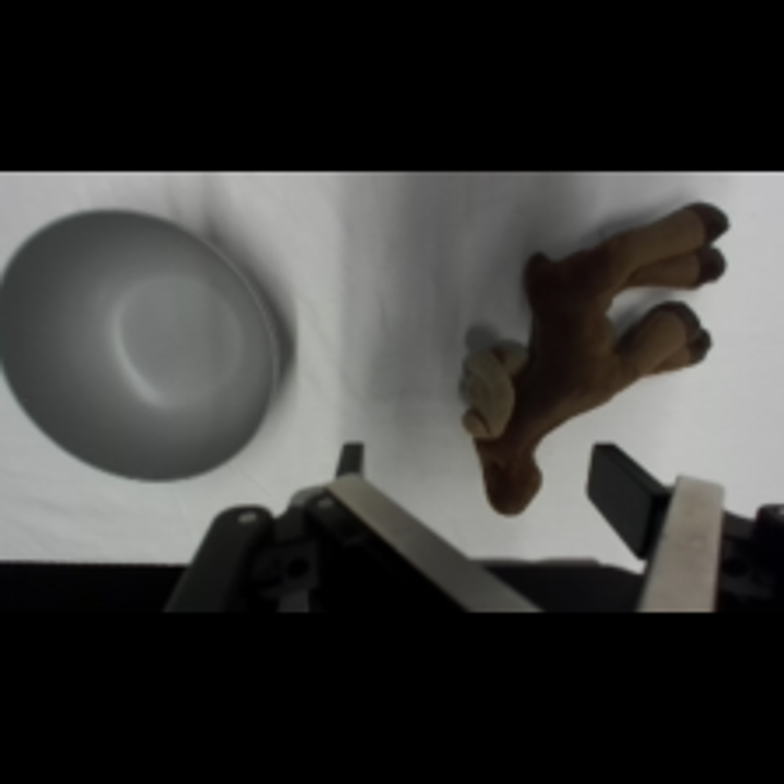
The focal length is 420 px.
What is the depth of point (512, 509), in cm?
30.1
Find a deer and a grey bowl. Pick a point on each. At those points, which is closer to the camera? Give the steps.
Deer: pixel (586, 341), depth ≈ 27.4 cm
Grey bowl: pixel (131, 341), depth ≈ 31.5 cm
Comparison: 27.4 < 31.5
Closer to the camera: deer
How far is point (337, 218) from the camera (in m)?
0.293
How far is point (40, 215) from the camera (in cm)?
29.3
